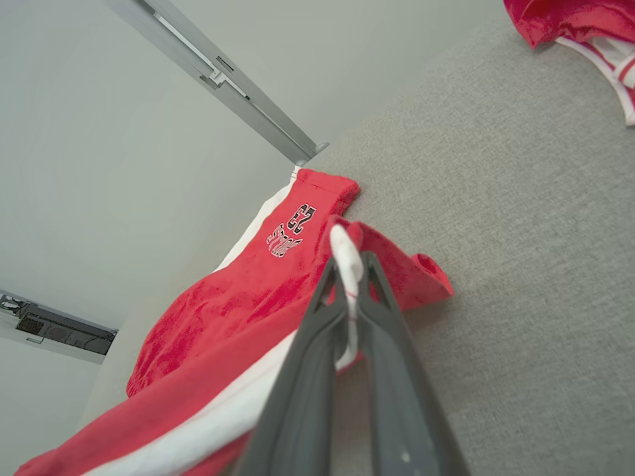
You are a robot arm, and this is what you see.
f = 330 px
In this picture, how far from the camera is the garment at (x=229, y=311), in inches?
That's 12.5 in.
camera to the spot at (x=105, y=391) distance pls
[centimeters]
Its depth is about 51.4 cm.
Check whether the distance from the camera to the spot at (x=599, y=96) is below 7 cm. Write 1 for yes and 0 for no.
0
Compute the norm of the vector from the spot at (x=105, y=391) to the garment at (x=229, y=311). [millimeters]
The distance is about 350 mm.
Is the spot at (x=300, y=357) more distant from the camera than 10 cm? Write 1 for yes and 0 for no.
0
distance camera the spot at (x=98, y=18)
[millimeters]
Roughly 575 mm from the viewpoint.
